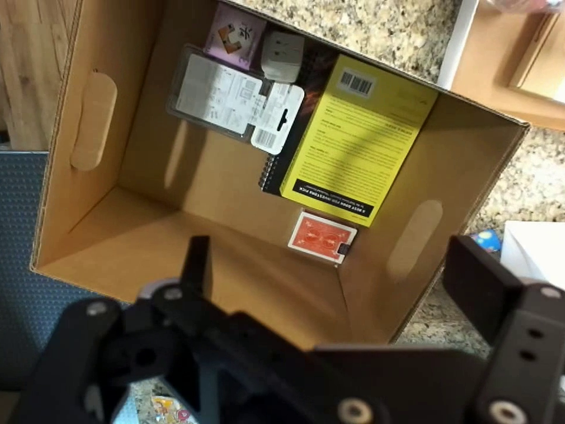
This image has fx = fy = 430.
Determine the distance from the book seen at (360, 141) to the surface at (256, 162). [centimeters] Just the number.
15.1

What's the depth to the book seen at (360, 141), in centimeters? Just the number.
59.5

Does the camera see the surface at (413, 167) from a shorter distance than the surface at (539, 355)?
no

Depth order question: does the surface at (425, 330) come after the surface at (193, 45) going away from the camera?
yes

